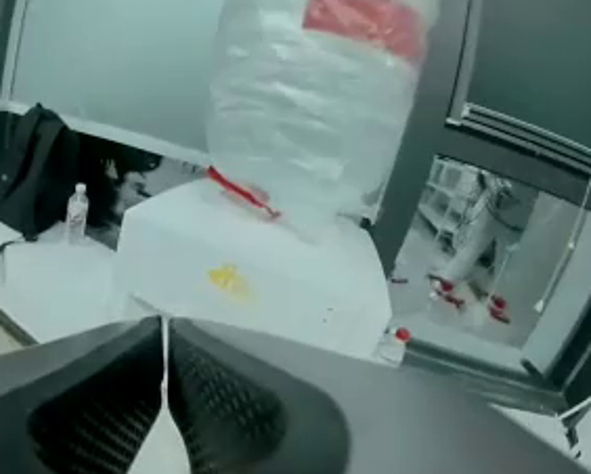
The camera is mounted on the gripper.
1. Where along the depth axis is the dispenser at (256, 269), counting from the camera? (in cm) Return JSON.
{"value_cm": 35.1}
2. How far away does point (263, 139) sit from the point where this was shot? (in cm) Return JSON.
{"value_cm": 33.6}
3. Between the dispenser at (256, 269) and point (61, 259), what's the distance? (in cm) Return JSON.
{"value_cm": 100.4}
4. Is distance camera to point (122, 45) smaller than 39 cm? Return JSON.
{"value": false}
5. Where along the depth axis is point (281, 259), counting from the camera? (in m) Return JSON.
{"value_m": 0.362}
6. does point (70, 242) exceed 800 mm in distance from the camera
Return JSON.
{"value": true}
